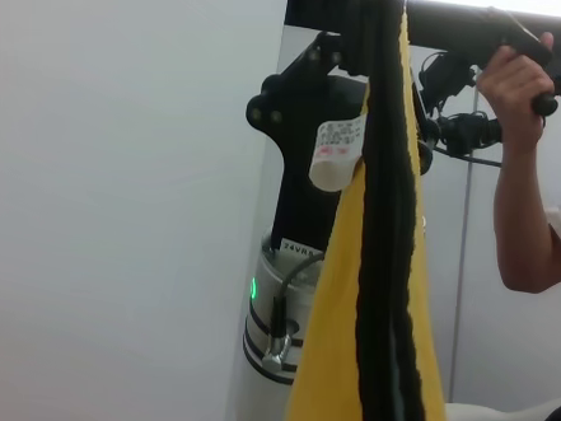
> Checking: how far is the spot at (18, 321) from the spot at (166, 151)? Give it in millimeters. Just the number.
229
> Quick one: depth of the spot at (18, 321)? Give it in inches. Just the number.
29.4
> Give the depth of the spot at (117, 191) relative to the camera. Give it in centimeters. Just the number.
79.5
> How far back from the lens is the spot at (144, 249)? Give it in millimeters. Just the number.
794
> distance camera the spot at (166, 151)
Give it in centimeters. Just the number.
81.6
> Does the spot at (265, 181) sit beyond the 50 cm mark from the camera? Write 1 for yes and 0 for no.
1
